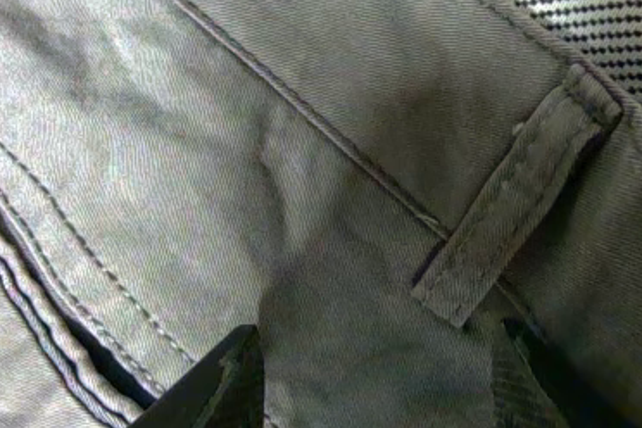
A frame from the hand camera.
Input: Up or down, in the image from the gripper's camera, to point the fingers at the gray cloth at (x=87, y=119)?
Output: Go up.
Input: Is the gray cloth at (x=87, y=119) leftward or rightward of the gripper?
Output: From what I can see, left.
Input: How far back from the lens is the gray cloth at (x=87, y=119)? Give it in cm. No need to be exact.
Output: Its depth is about 13 centimetres.
